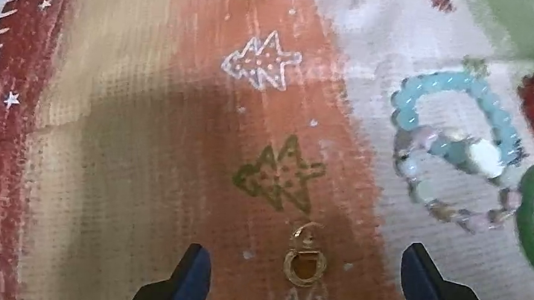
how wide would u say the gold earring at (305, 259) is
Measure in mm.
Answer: 17 millimetres.
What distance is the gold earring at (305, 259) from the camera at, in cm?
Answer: 15.6 centimetres.
